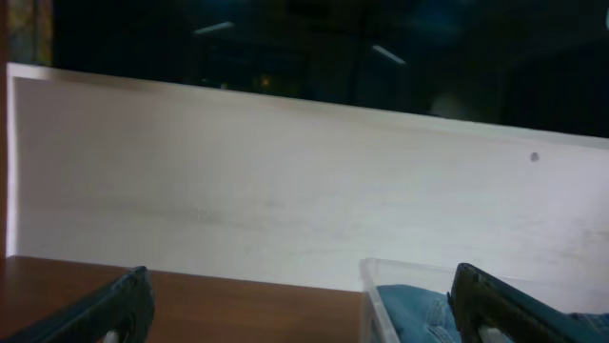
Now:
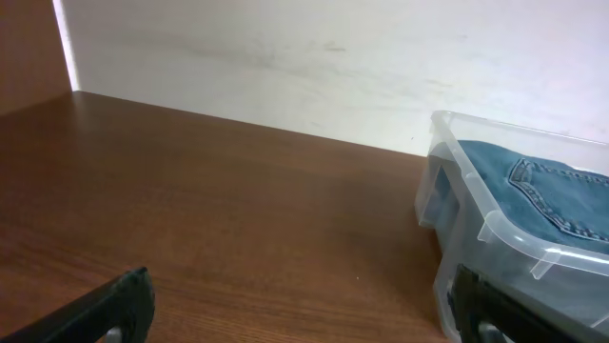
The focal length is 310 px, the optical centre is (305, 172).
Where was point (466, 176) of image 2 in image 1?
[386, 333]
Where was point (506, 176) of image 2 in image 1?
[425, 321]
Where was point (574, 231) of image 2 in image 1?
out of view
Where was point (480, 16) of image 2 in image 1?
[386, 173]
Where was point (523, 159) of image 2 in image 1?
[438, 300]
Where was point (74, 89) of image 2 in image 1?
[9, 254]
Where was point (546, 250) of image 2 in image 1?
out of view
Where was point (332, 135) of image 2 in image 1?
[277, 280]
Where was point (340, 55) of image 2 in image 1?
[278, 208]
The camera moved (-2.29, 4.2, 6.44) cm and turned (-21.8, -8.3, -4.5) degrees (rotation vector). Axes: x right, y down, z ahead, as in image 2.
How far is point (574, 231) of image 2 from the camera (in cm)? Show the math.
Match in image 1: out of view, so can't triangulate
Depth ≈ 26.6 cm
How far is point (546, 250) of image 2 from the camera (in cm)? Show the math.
Match in image 1: out of view, so can't triangulate
Depth ≈ 19.3 cm
